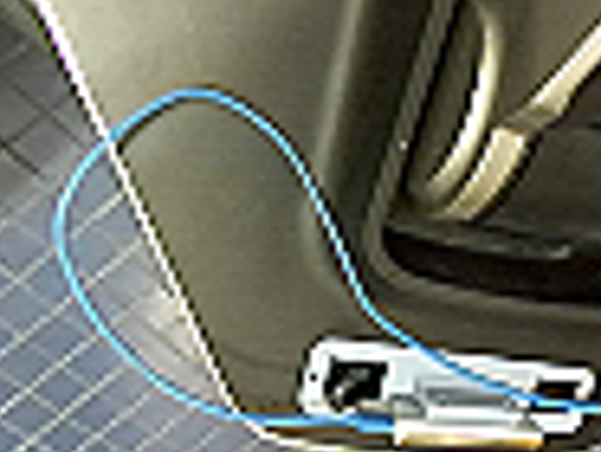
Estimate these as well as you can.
Give me the range from the camera to the spot at <339, 3>. Report lengths in centimetres. Answer: ~34.1 centimeters
Quick one: how much further out is the spot at <22, 100> than the spot at <332, 351>, in centimetres? Answer: ~28.4 centimeters
How far from the spot at <197, 242> is the spot at <339, 3>, in centimetres? Answer: ~16.1 centimeters
